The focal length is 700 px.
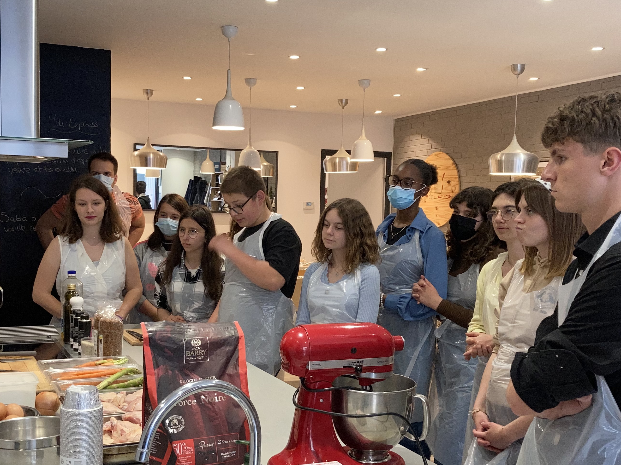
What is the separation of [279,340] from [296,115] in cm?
704

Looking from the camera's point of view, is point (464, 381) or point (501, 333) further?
point (464, 381)

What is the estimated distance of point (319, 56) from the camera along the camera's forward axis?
20.8ft

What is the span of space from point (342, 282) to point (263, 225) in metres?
0.55

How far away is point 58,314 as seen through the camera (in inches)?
132

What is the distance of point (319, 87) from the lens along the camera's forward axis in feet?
26.4

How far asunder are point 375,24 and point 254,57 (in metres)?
1.56

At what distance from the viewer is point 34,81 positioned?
328 cm

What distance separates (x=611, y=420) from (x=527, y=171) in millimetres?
4959

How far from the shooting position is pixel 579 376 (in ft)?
4.96

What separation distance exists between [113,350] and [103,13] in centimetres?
308

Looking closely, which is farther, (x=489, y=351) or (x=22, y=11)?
(x=22, y=11)

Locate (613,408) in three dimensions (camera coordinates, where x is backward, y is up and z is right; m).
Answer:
(-1.55, -0.39, 0.66)

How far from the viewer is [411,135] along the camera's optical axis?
33.9ft

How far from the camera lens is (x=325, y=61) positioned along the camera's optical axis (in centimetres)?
657

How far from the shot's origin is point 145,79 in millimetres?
7647

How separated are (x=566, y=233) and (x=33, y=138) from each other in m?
2.21

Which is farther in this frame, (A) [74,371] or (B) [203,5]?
(B) [203,5]

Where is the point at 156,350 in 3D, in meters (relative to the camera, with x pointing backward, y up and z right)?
(-1.47, -0.25, -0.33)

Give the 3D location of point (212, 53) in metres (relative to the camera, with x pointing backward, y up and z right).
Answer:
(-6.28, 1.58, -0.87)

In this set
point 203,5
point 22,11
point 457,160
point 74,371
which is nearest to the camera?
point 74,371

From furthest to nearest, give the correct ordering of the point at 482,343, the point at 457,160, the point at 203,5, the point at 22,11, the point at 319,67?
the point at 457,160 > the point at 319,67 > the point at 203,5 > the point at 22,11 > the point at 482,343

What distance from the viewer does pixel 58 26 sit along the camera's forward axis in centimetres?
527
